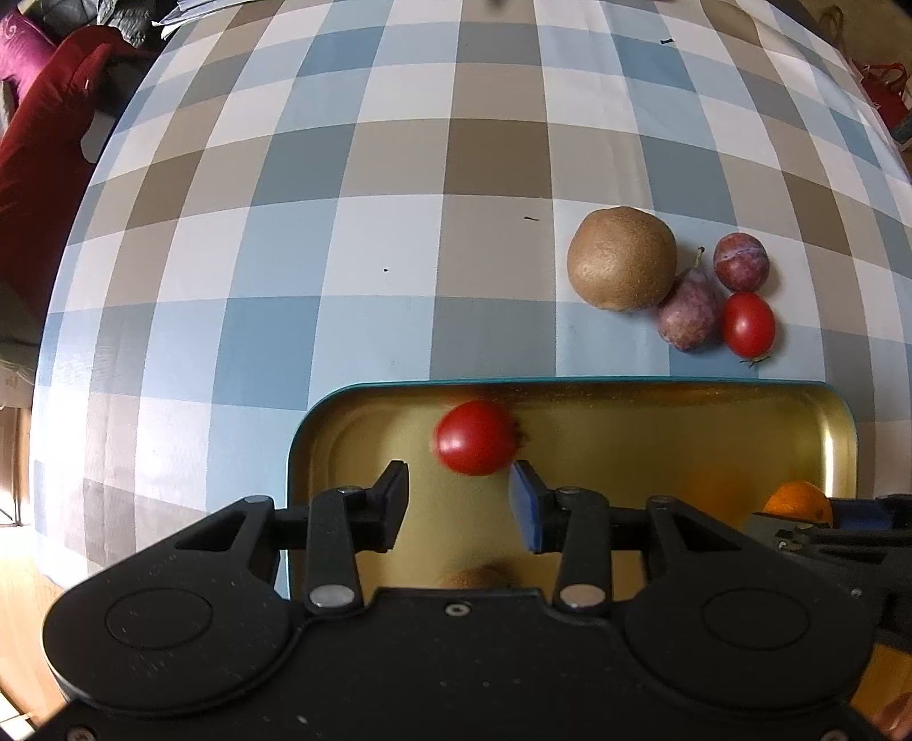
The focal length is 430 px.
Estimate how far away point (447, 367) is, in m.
0.217
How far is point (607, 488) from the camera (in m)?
0.200
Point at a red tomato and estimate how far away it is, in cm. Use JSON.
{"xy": [475, 438], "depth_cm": 18.3}
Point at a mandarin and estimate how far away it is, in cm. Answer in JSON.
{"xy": [798, 502], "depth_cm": 14.1}
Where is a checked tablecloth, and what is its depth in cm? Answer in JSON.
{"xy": [399, 200], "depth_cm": 23.6}
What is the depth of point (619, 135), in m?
0.240
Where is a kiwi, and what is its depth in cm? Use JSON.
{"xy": [622, 258], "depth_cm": 17.8}
